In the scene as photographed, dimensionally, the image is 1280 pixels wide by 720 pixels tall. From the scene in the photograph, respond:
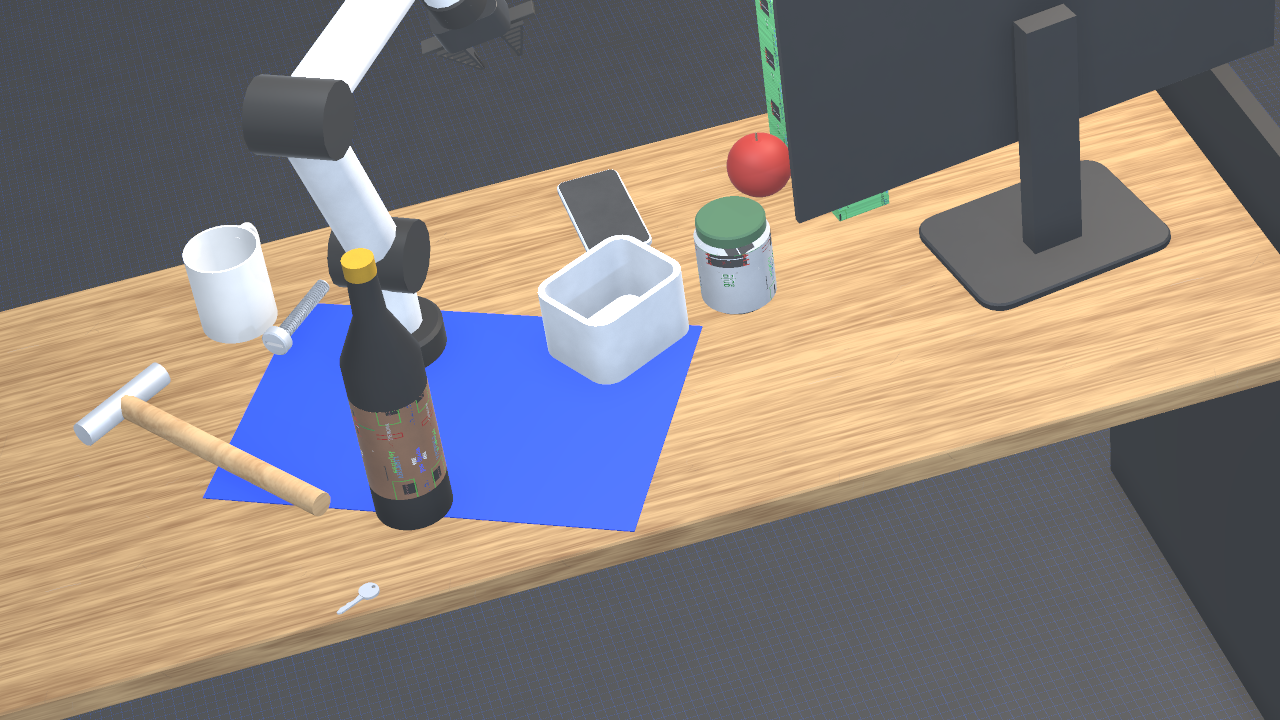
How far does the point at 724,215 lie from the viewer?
113.28 inches

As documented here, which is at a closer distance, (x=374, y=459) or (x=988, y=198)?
(x=374, y=459)

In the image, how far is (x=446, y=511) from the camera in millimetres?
2736

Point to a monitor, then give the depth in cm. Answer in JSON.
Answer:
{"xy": [986, 94], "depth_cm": 280.2}

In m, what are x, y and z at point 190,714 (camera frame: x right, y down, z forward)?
(-0.557, 0.439, 3.545)

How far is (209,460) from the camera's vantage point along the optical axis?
2821 mm

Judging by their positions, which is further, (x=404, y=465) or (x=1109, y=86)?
(x=1109, y=86)

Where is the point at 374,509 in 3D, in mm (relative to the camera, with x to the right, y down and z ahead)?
(-255, 144, 2754)

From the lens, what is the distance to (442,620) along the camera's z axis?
3618 mm

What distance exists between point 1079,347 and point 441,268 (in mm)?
684

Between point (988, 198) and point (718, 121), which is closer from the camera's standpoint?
point (988, 198)

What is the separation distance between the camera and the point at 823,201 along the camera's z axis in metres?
2.792

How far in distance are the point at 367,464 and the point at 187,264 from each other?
0.375 m

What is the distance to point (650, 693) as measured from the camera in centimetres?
347.9

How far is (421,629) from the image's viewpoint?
361.0 centimetres

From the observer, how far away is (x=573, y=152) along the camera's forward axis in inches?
171.41

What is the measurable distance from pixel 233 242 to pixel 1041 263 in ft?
2.744

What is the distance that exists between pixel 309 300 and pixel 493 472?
0.336 m

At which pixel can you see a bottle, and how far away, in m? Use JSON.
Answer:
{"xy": [391, 406], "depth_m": 2.626}
